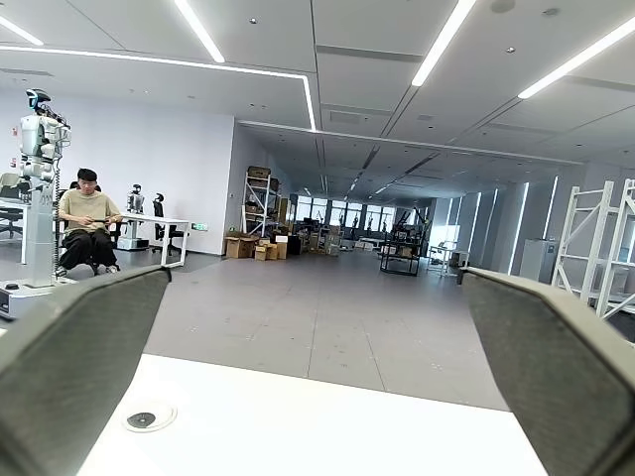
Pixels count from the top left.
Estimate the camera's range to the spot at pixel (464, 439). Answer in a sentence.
The spot at pixel (464, 439) lies at roughly 38.0 cm from the camera.
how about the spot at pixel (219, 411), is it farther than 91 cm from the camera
No
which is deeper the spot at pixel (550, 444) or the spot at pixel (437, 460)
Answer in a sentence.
Of the spot at pixel (550, 444) and the spot at pixel (437, 460), the one farther from the camera is the spot at pixel (437, 460).
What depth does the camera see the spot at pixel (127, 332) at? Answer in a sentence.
The spot at pixel (127, 332) appears at a camera distance of 7.8 cm.
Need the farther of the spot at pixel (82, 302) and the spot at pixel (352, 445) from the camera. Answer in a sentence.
As for the spot at pixel (82, 302) and the spot at pixel (352, 445), the farther away is the spot at pixel (352, 445).
